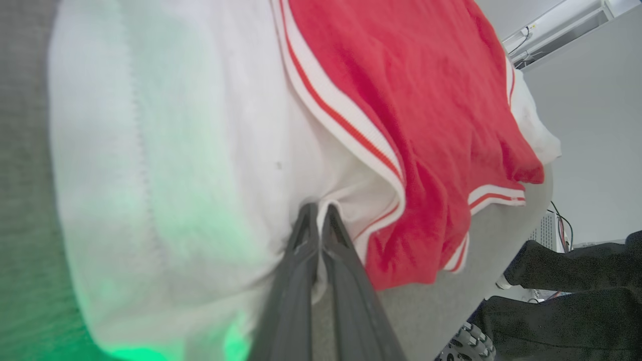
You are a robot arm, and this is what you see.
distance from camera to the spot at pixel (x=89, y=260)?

I'd estimate 5.9cm.

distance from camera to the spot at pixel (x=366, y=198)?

I'd estimate 10.7cm.

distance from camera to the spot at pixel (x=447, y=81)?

I'd estimate 16.7cm.

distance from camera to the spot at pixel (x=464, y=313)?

I'd estimate 15.7cm.

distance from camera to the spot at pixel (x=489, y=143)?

I'd estimate 17.9cm.

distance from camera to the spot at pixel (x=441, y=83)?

I'd estimate 16.2cm.

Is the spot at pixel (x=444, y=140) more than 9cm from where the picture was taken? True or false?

True

